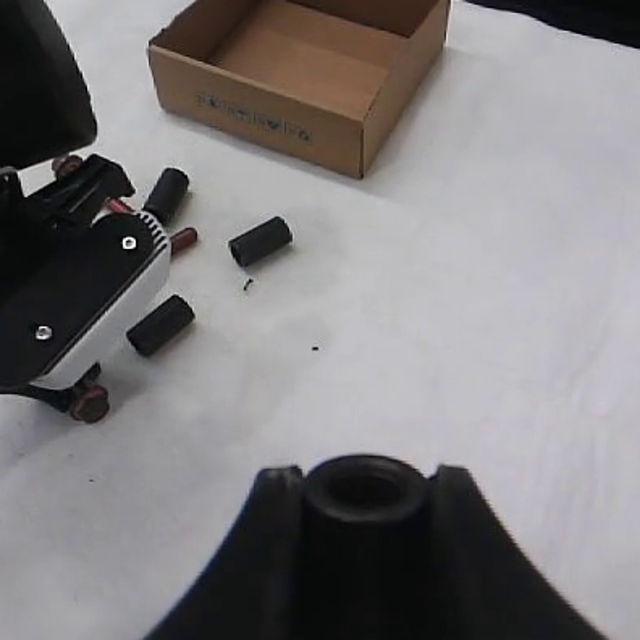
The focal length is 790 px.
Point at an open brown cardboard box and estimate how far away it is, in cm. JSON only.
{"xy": [262, 113], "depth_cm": 46.5}
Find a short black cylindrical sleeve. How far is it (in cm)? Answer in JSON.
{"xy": [359, 564], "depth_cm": 10.0}
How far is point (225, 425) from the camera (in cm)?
39.3
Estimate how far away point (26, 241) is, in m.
0.280
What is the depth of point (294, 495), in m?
0.105
